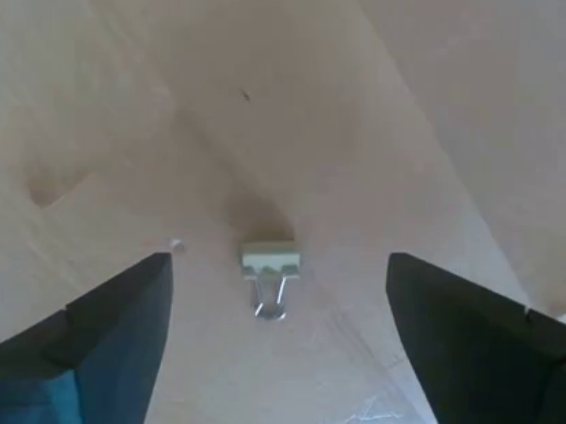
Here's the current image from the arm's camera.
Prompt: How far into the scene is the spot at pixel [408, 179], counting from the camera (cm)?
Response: 11.6

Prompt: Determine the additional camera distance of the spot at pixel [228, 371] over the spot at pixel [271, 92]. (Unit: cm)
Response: 2.8

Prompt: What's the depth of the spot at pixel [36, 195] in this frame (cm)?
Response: 10.8

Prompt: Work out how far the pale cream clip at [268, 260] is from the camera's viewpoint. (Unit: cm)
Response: 12.0

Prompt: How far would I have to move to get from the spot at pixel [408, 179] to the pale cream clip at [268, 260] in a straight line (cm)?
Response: 4.2

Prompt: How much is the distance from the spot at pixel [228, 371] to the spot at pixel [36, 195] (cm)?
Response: 7.4

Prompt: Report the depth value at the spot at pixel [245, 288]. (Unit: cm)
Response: 12.4

